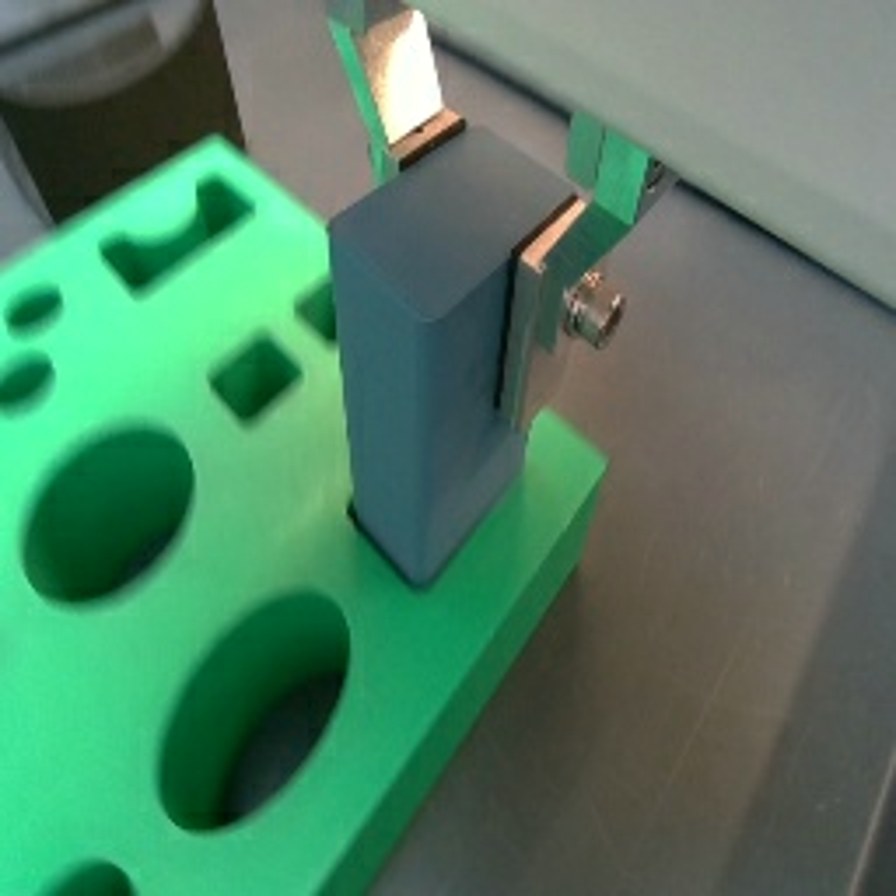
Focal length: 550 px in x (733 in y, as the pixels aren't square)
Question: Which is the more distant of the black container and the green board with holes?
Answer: the black container

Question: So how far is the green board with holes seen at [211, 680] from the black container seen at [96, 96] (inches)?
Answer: 10.1 in

